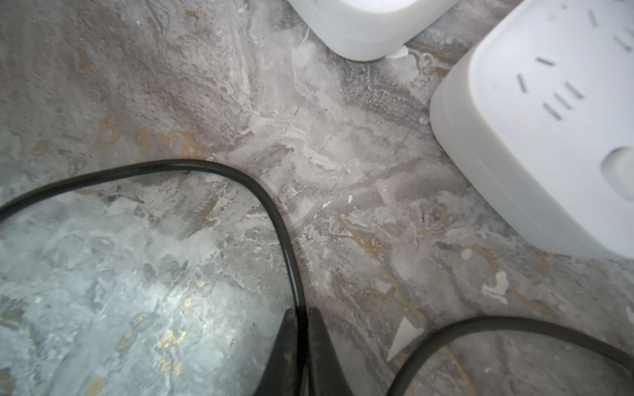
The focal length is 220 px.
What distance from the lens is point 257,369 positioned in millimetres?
96

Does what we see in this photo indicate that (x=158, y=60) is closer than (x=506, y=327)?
No

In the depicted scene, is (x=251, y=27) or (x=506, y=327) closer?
(x=506, y=327)

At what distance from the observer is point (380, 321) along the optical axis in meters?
0.10

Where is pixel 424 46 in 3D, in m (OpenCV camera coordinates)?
(0.065, -0.075, 0.119)

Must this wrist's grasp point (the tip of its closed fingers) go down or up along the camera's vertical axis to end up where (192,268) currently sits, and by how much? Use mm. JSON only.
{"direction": "up", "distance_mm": 19}

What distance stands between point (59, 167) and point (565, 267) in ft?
0.81

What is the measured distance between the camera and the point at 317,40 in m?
0.12

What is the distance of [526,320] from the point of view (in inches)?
3.81

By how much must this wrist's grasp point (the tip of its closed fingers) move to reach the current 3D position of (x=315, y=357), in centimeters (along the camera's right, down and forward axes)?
(0.3, -0.5, -2.9)

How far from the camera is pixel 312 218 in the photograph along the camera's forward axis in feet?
0.35

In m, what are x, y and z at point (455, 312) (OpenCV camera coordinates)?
(0.068, 0.049, 0.100)

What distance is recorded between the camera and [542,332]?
9.6 centimetres

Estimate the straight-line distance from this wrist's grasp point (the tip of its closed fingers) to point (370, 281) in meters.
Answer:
0.03

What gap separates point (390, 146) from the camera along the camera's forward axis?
0.11 metres

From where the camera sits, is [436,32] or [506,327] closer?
[506,327]

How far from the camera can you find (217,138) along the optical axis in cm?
11.2

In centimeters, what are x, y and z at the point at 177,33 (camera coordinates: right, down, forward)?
(-6.9, -8.2, 12.1)

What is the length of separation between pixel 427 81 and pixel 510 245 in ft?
0.28

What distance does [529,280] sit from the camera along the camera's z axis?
0.334 feet

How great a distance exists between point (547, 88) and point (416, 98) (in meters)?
0.05

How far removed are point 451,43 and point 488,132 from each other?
0.07 m

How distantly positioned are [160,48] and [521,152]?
0.17 metres

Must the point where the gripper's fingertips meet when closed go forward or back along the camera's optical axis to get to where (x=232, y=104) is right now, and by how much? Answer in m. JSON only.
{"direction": "forward", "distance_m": 0.019}
